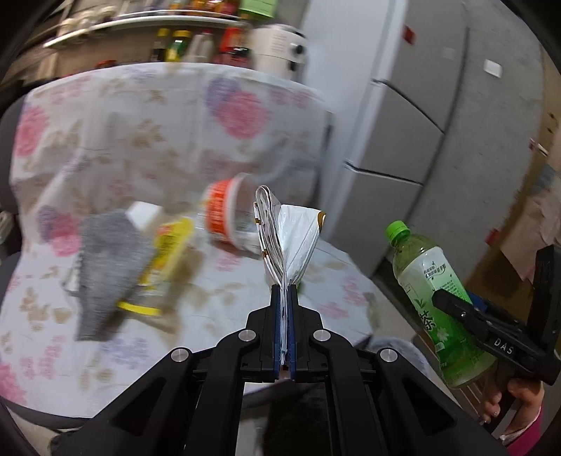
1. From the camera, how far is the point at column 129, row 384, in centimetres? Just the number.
14.9
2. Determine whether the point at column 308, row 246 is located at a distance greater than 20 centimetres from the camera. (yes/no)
no
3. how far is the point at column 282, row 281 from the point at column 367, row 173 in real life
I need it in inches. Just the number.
22.0
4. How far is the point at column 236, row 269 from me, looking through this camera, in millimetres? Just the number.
361
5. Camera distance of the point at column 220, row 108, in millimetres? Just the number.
360
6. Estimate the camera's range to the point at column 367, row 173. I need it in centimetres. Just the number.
57.4
